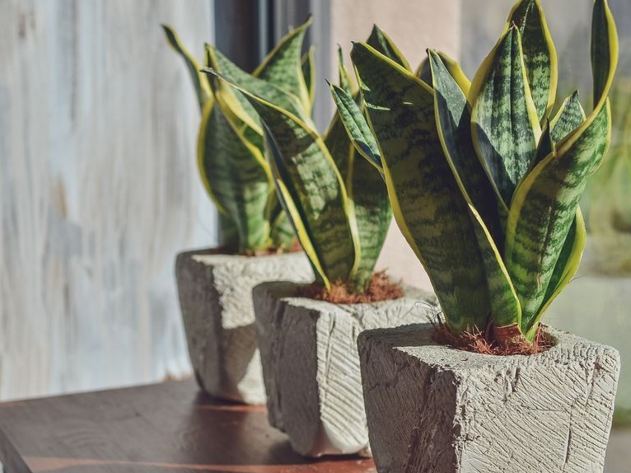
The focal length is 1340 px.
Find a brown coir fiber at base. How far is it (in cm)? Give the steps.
Pixel: (489, 342)
Opposite edges: (431, 337), (553, 344)
Size in the image = sqrt((553 - 431)**2 + (344 - 337)**2) = 122 px
True size ~ 5.6 cm
Depth = focal length * true size / size in the image = 1340 * 5.6 / 122 = 61.5 cm
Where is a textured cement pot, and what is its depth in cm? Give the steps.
Pixel: (487, 437)
Opposite edges: (366, 414), (602, 460)
Size in the image = sqrt((602 - 366)**2 + (460 - 414)**2) = 240 px
True size ~ 10.5 cm
Depth = focal length * true size / size in the image = 1340 * 10.5 / 240 = 58.6 cm
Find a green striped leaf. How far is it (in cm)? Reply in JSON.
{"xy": [560, 185], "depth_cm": 56.5}
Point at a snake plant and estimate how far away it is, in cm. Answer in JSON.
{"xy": [490, 167], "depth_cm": 58.7}
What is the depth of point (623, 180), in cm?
71.7
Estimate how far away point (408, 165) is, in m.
0.604
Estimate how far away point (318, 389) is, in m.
0.699
